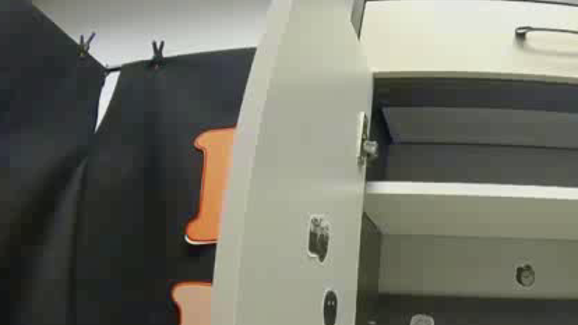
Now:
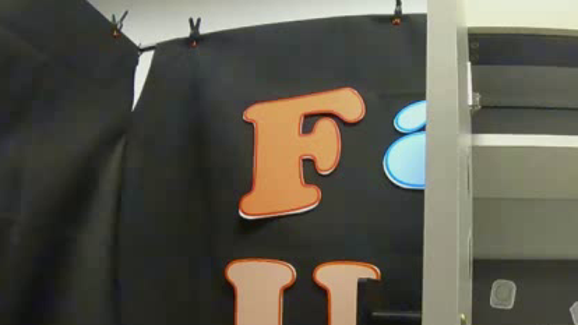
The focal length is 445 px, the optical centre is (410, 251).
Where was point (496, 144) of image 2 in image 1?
[390, 192]
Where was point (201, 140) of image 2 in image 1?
[156, 164]
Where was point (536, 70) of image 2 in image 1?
[452, 111]
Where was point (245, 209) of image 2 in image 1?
[190, 235]
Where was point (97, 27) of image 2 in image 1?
[63, 49]
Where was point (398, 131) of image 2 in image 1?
hidden
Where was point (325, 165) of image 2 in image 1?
hidden
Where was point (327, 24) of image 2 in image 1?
hidden
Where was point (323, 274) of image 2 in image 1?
hidden
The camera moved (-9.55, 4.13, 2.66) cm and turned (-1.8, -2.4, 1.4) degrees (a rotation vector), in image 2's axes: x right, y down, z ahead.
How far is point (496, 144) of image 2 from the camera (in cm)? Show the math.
Same point in image 1: (390, 192)
Lens distortion: too large to triangulate
Depth: about 45.2 cm
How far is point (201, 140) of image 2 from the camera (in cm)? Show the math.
Same point in image 1: (156, 164)
Lens distortion: too large to triangulate
Depth: about 91.6 cm
